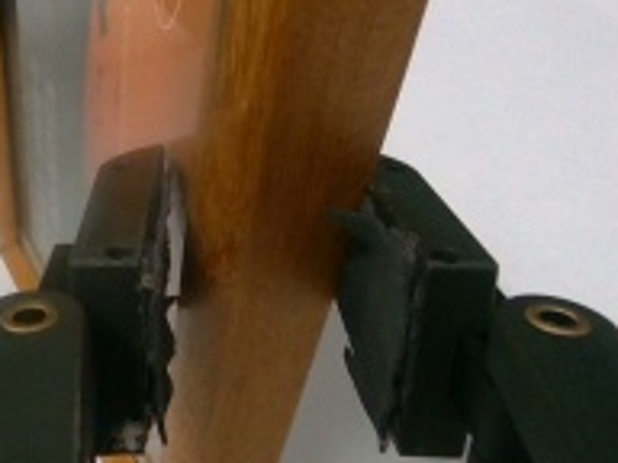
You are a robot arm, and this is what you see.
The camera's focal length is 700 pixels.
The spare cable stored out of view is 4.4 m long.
**Question:** Range to the spot at pixel [252, 143]?
**Answer:** 74 mm.

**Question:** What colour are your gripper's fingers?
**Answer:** Black

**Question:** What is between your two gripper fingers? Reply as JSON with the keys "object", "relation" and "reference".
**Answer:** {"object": "brown wooden bar", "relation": "between", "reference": "gripper fingers"}

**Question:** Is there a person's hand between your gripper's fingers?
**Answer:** No

**Question:** How far is the spot at [307, 33] to the spot at pixel [445, 229]?
**Answer:** 27 mm.

**Question:** Would you say the spot at pixel [461, 139] is behind the spot at pixel [445, 229], depth-wise, from the camera's view? Reply YES or NO.
**Answer:** YES.

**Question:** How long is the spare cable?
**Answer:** 4.4 m

**Question:** What is the distance between the camera and the spot at [307, 33]?
**Answer:** 68 mm.

